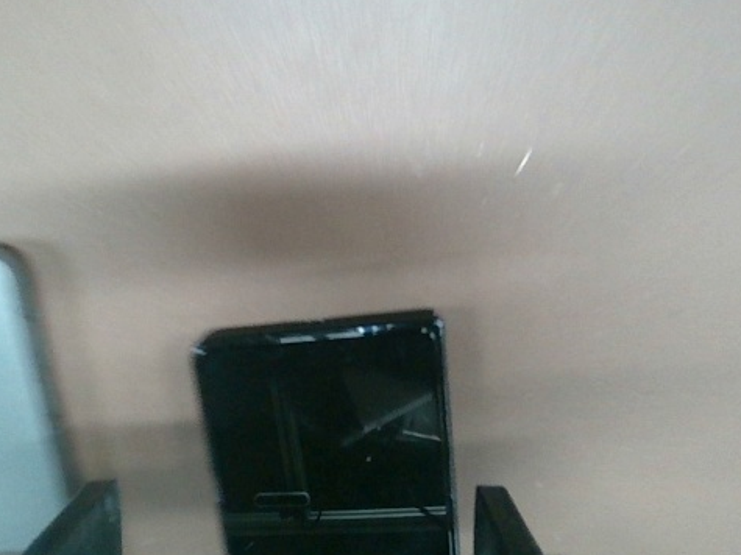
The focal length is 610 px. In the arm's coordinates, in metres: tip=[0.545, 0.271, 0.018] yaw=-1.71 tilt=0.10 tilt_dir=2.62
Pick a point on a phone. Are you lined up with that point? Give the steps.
Phone: pixel (326, 473)
Going straight down, the gripper lands at: (307, 481)
Gap right in the picture ≈ 0.006 m
Gap up in the picture ≈ 0.003 m
Picture right, in the arm's axes = (cos(yaw), sin(yaw)) = (cos(-1.71), sin(-1.71)) = (-0.139, -0.990)
Picture up, in the arm's axes = (-sin(yaw), cos(yaw)) = (0.990, -0.139)
Move = gap right × picture right + gap up × picture up = 0.006 × (-0.139, -0.990) + 0.003 × (0.990, -0.139) = (0.002, -0.006) m
Goal = tip + move = (0.545, 0.271) + (0.002, -0.006) = (0.547, 0.265) m
Length of the move = √(0.002² + (-0.006)²) = 0.006 m
Lined up (within 0.02 m)? 0.006 < 0.02, so yes
